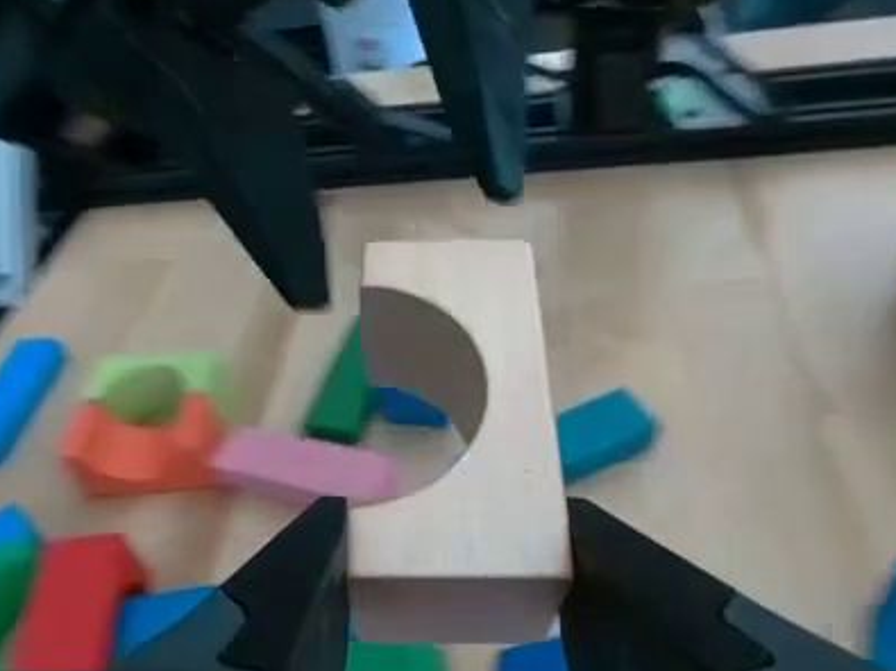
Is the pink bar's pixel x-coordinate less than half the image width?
Yes

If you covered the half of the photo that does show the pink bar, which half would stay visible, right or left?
Right

